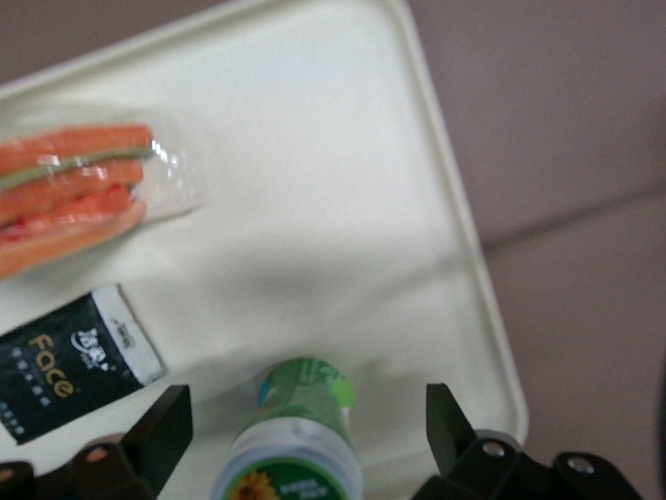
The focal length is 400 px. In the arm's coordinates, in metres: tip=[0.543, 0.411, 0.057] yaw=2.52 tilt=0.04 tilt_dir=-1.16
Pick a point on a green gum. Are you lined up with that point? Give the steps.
Green gum: pixel (298, 444)
Going straight down, the gripper lands at: (312, 388)
Offset right in the picture ≈ -0.001 m
Offset up in the picture ≈ -0.003 m
Picture right, in the arm's axes = (cos(yaw), sin(yaw)) = (cos(2.52), sin(2.52)) = (-0.813, 0.582)
Picture up, in the arm's axes = (-sin(yaw), cos(yaw)) = (-0.582, -0.813)
Move = offset right · picture right + offset up · picture up = -0.001 · (-0.813, 0.582) + (-0.003) · (-0.582, -0.813) = (0.003, 0.002) m
Goal = tip + move = (0.543, 0.411) + (0.003, 0.002) = (0.546, 0.413) m
Length of the move = √(0.003² + 0.002²) = 0.004 m
Lined up (within 0.02 m)? 0.004 < 0.02, so yes
